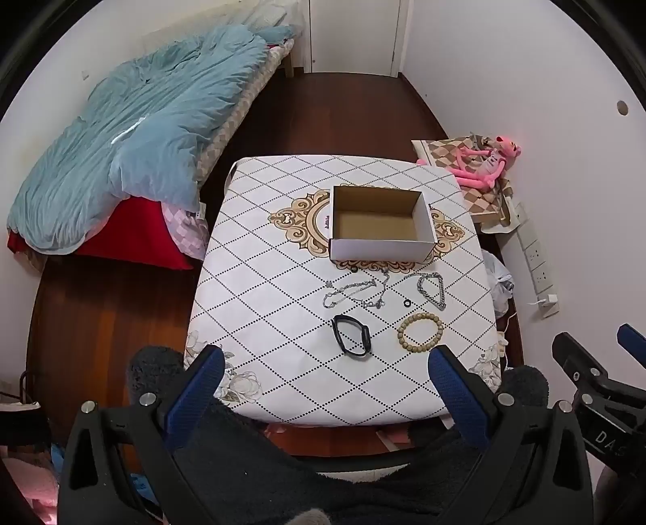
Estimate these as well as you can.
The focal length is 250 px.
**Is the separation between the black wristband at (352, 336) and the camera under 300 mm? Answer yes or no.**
no

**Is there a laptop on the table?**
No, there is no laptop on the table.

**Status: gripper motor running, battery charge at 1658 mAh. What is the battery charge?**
The battery charge is 1658 mAh.

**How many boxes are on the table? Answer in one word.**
One

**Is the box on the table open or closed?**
The box is open.

